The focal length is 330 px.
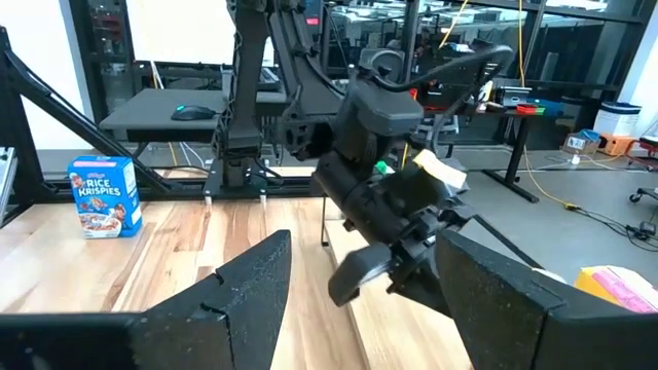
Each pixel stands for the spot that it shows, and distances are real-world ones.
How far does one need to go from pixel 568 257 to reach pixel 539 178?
5.838 feet

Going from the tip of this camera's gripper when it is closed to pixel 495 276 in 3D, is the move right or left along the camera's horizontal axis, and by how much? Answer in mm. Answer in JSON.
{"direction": "right", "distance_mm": 24}

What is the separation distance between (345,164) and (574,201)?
12.059 ft

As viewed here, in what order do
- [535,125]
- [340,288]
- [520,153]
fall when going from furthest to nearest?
[535,125] > [520,153] > [340,288]

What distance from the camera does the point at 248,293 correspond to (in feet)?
0.22

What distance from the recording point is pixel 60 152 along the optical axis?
271.8 centimetres

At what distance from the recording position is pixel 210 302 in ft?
0.20

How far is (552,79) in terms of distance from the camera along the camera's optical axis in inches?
183.27

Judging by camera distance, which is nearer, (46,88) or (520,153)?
(46,88)

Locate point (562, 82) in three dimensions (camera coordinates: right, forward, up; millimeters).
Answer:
(3220, 4679, 1453)

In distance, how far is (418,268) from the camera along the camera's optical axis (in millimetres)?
283

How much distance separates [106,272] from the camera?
0.46m

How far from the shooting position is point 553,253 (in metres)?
2.31

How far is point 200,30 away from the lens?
276.6 cm

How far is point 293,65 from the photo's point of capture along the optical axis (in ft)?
1.27

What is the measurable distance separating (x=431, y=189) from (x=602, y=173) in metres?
5.03

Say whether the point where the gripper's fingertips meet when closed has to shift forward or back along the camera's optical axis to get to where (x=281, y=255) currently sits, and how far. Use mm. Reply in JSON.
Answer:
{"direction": "back", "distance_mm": 22}

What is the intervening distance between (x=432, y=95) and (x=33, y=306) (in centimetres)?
241.4

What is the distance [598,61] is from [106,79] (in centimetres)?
607.8

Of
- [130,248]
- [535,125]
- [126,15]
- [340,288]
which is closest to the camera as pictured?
[340,288]

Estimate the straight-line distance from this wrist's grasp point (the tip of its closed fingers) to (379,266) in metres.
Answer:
0.15

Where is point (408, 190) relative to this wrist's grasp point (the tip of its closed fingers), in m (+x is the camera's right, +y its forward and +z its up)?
(0.054, 0.183, 0.014)

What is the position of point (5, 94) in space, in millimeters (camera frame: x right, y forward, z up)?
(-523, 526, 145)

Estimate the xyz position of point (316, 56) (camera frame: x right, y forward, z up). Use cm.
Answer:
(-2.3, 41.0, 15.9)

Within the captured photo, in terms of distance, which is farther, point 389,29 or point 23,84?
point 389,29

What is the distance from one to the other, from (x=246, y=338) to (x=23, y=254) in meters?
0.60
